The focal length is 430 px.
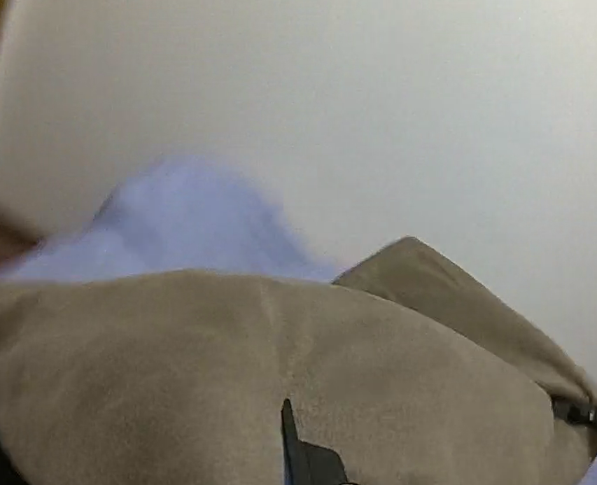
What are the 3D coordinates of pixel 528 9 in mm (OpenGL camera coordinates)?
(630, 655, -924)

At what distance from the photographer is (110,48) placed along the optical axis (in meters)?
1.09

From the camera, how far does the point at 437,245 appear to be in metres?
1.18

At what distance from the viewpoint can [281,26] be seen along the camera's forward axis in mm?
1034

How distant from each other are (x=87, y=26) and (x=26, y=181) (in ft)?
1.85

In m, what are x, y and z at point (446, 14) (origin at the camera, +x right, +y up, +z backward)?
(0.394, 0.606, -0.969)

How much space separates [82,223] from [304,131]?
765 millimetres

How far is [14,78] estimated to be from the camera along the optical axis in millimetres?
1140

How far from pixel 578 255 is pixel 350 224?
72.5cm

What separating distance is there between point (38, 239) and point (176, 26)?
0.86 meters

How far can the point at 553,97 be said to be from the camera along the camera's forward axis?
996 millimetres

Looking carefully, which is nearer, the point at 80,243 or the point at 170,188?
the point at 80,243

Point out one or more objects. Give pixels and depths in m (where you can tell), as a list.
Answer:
- large grey-brown fleece garment (180, 396)
- lilac sheet (180, 214): 0.725 m

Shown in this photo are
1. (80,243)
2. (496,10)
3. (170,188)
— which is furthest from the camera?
(496,10)

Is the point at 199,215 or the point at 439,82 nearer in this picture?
the point at 199,215

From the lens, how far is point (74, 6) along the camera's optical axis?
3.456ft

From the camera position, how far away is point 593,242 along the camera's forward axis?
1110 mm

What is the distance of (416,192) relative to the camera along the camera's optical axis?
1137 millimetres
